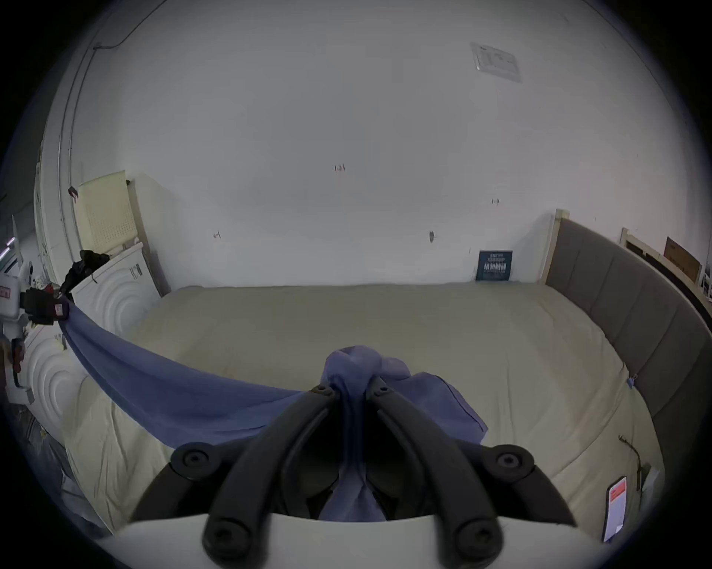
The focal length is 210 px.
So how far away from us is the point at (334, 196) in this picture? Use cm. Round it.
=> 75 centimeters
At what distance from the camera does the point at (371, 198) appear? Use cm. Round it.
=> 74 centimeters
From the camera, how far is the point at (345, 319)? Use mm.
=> 654 millimeters
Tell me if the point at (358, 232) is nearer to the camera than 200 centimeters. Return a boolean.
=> True
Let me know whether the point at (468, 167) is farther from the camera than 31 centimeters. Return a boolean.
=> True
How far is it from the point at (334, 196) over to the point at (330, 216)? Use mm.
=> 83 millimeters
